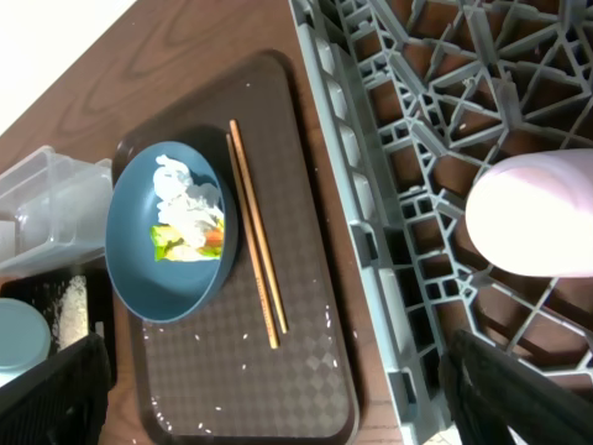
- How far should the end effector advance along its axis to be level with the racked pink cup?
- 85 millimetres.
- Estimate the vertical offset, in the gripper's frame, from the end-effector axis to the racked pink cup.
- Up 6 millimetres.
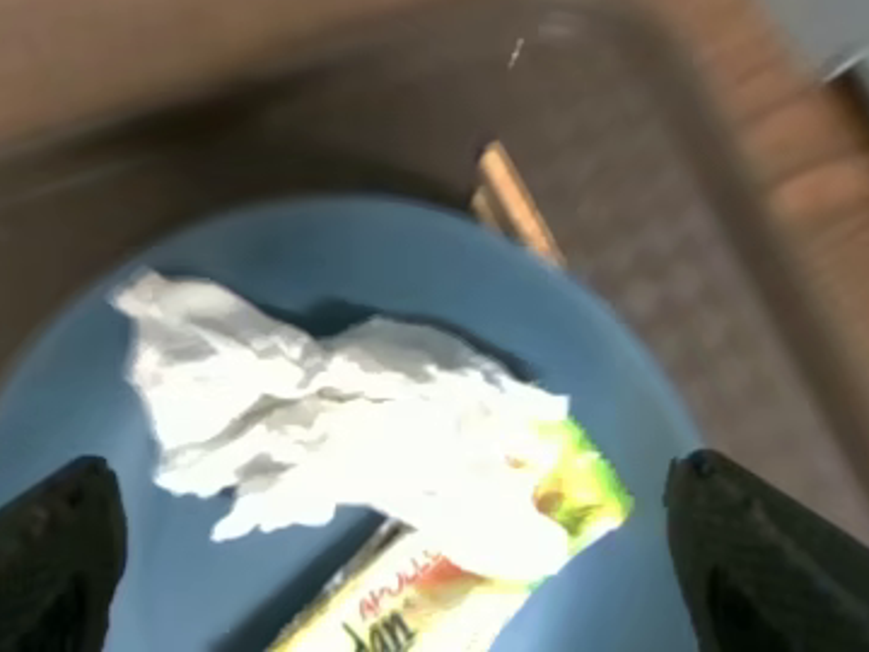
- How far should the end effector advance along its axis to be level with the blue plate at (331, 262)?
- 137 millimetres.
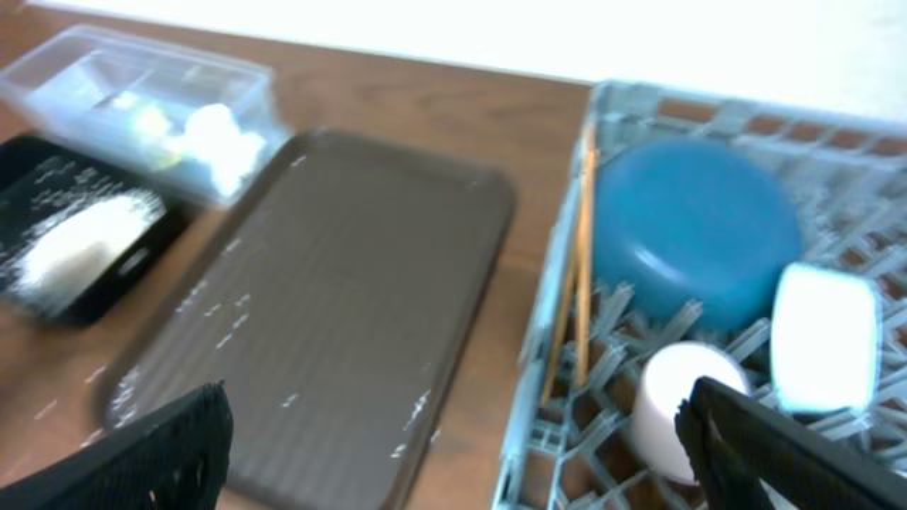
- How far should the end effector advance along its axis to be level with the cup at (826, 316)?
- 205 millimetres.
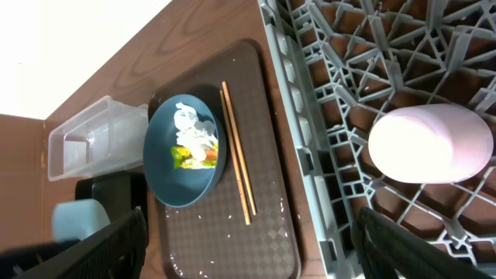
- How far should the end effector advance along its axis to be level with the racked pink cup?
- 85 millimetres.
